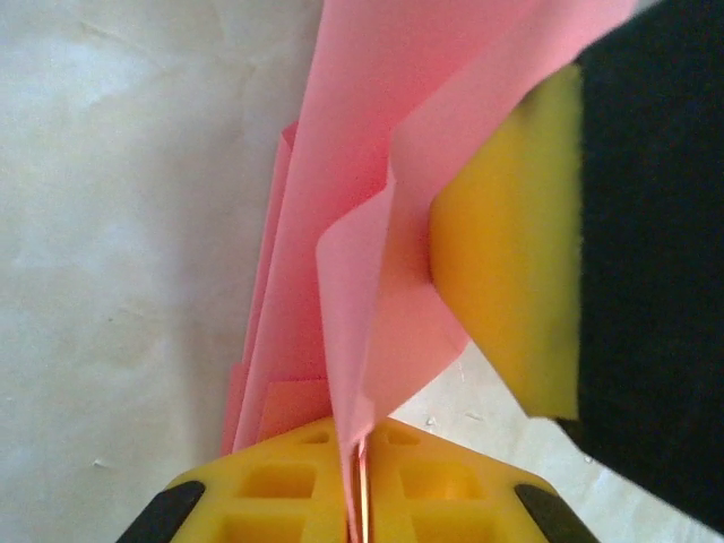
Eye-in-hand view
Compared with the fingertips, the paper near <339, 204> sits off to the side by 0.4 cm left.
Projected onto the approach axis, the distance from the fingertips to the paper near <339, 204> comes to 1.6 cm.
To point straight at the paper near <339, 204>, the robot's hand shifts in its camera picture up.
